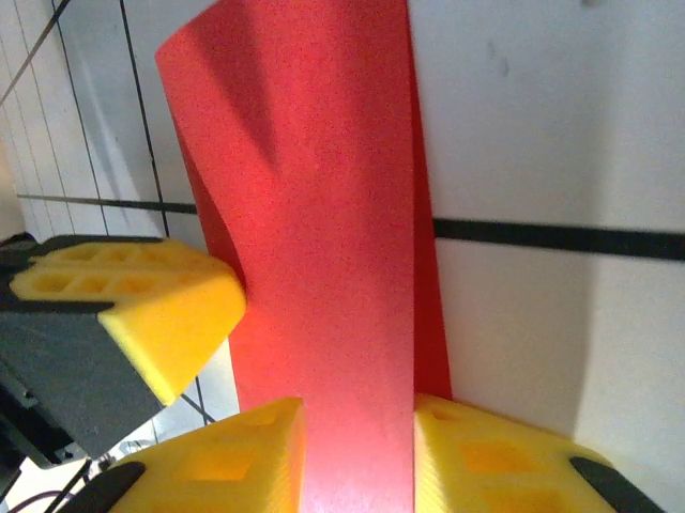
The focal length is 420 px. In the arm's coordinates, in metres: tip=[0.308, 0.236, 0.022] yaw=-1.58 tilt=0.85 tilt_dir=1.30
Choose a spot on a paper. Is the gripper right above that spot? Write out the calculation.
Paper: at (322, 214)
Spot straight below the gripper: (385, 397)
Error right in the image ≈ -0.018 m
Error up in the image ≈ 0.043 m
Image right, in the arm's axes = (cos(yaw), sin(yaw)) = (cos(-1.58), sin(-1.58)) = (-0.009, -1.000)
Image up, in the arm's axes = (-sin(yaw), cos(yaw)) = (1.000, -0.009)
Move = error right × image right + error up × image up = -0.018 × (-0.009, -1.000) + 0.043 × (1.000, -0.009) = (0.043, 0.018) m
Target = tip + move = (0.308, 0.236) + (0.043, 0.018) = (0.351, 0.254) m
Length of the move = √(0.043² + 0.018²) = 0.047 m
Lined up (within 0.02 m)? 0.047 ≥ 0.02, so no
